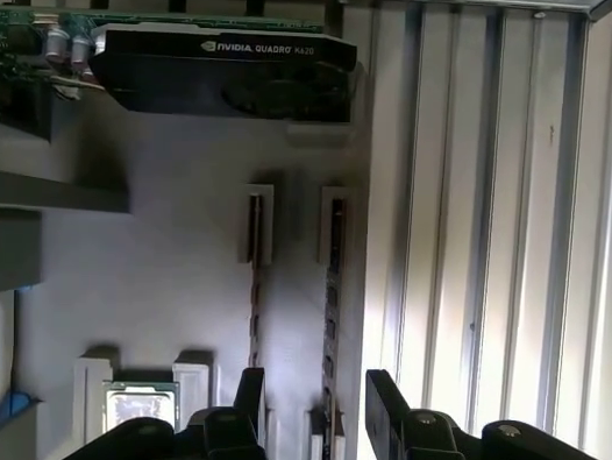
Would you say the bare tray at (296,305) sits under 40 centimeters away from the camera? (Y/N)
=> Y
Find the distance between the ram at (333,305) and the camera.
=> 21.9 centimeters, roughly.
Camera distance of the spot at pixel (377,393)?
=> The spot at pixel (377,393) sits about 13.8 centimeters away.
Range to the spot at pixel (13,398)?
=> 21.8 centimeters, roughly.
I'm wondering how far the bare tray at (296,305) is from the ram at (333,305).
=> About 1.8 centimeters apart.
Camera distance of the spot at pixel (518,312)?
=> The depth is 23.2 centimeters.
